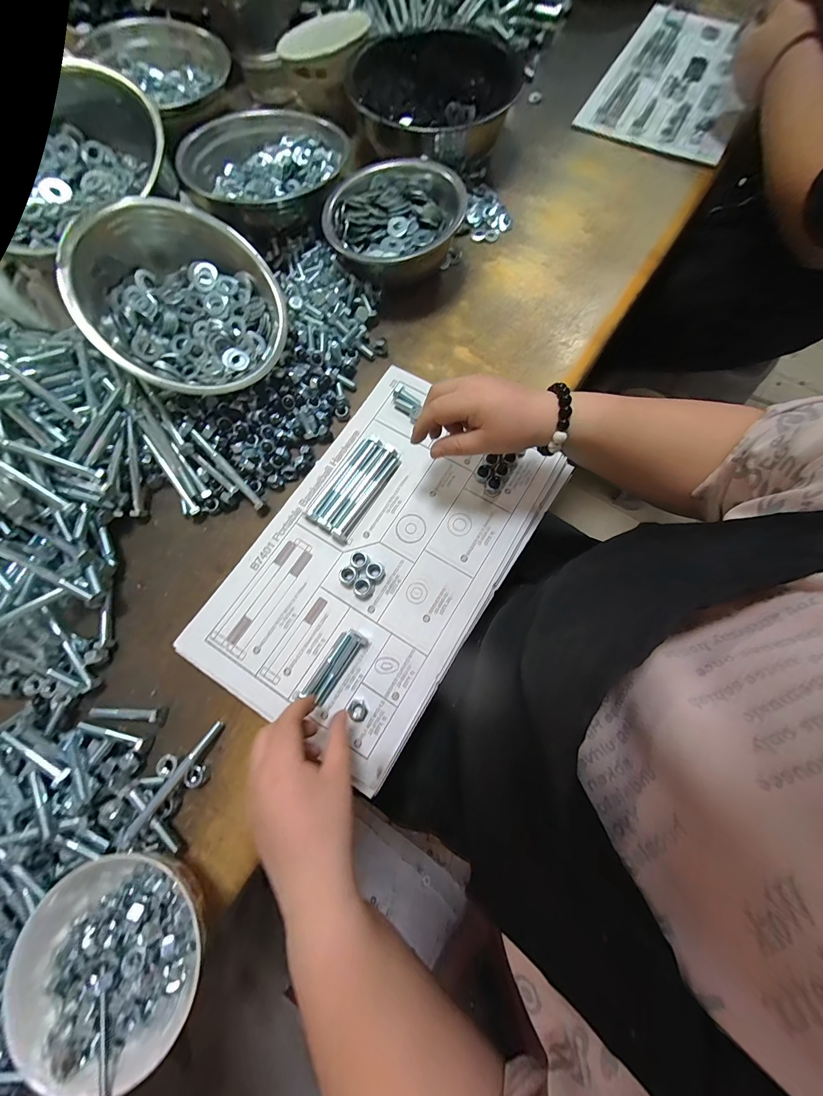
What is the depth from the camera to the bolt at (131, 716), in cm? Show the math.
Opposite edges: (87, 715), (165, 716)
True size across the view: about 7.5 cm
Size in the image = sqrt((165 - 87)^2 + (716 - 715)^2) = 78 px
Focal length: about 350 px
Distance = focal length * true size / size in the image = 350 * 7.5 / 78 = 33.7 cm
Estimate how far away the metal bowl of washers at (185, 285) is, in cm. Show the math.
Opposite edges: (59, 296), (284, 297)
True size across the view: about 23.8 cm
Size in the image = sqrt((284 - 59)^2 + (297 - 296)^2) = 225 px
Distance = focal length * true size / size in the image = 350 * 23.8 / 225 = 37.0 cm
